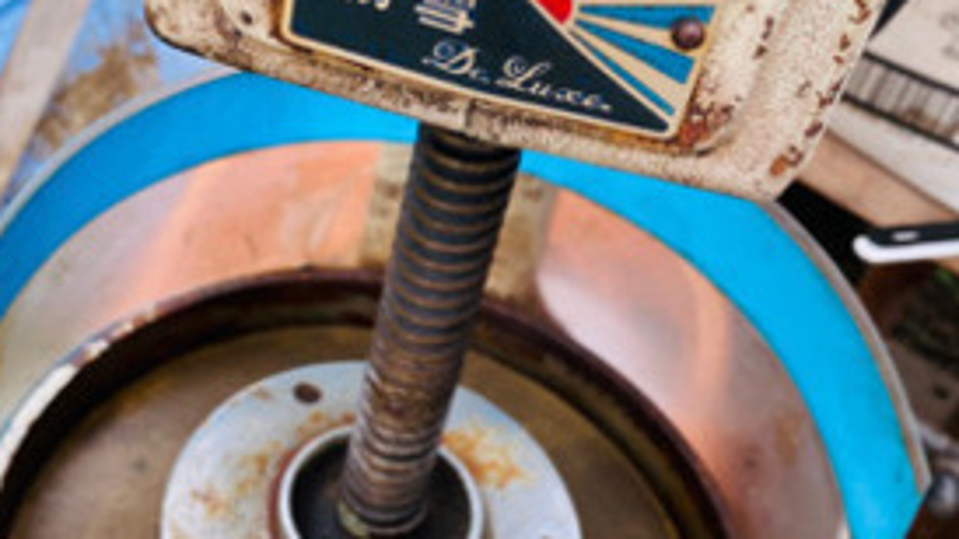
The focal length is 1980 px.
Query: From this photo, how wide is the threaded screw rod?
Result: 27 mm
